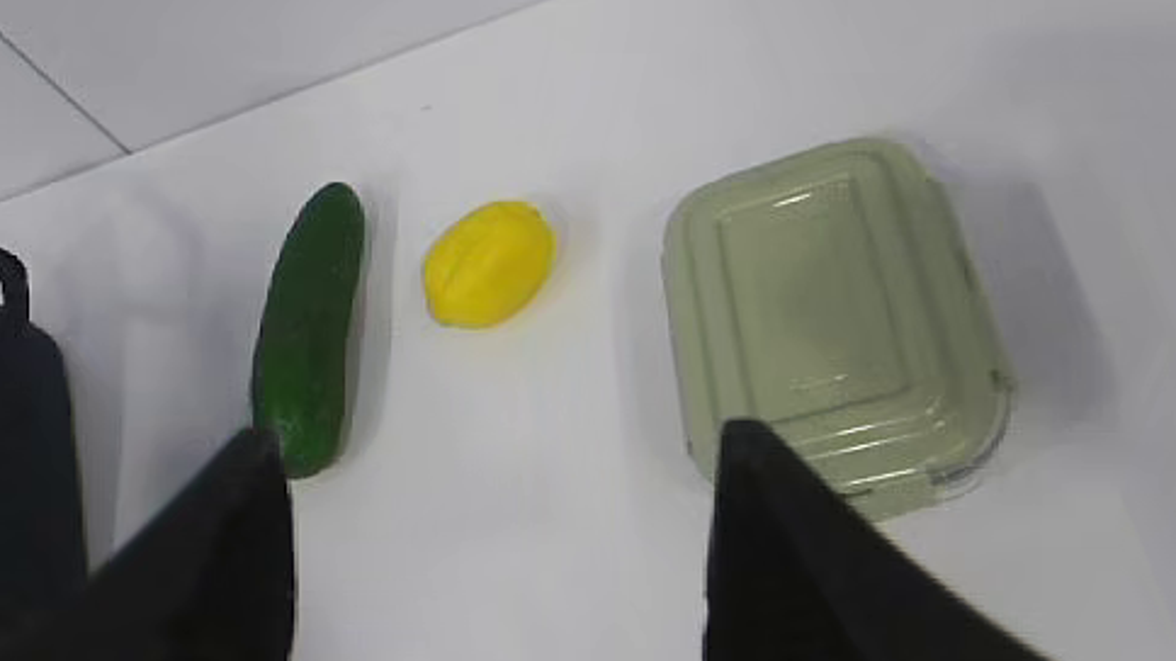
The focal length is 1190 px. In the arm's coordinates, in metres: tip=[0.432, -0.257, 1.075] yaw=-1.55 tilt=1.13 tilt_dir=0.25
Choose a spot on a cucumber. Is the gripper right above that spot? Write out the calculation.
Cucumber: at (309, 326)
Spot straight below the gripper: below the image
Error right in the image ≈ -0.219 m
Error up in the image ≈ 0.254 m
Image right, in the arm's axes = (cos(yaw), sin(yaw)) = (cos(-1.55), sin(-1.55)) = (0.021, -1.000)
Image up, in the arm's axes = (-sin(yaw), cos(yaw)) = (1.000, 0.021)
Move = error right · image right + error up · image up = -0.219 · (0.021, -1.000) + 0.254 · (1.000, 0.021) = (0.249, 0.224) m
New position = tip + move = (0.432, -0.257) + (0.249, 0.224) = (0.681, -0.033) m
Distance to move = √(0.249² + 0.224²) = 0.335 m
Lined up (within 0.02 m)? 0.335 ≥ 0.02, so no
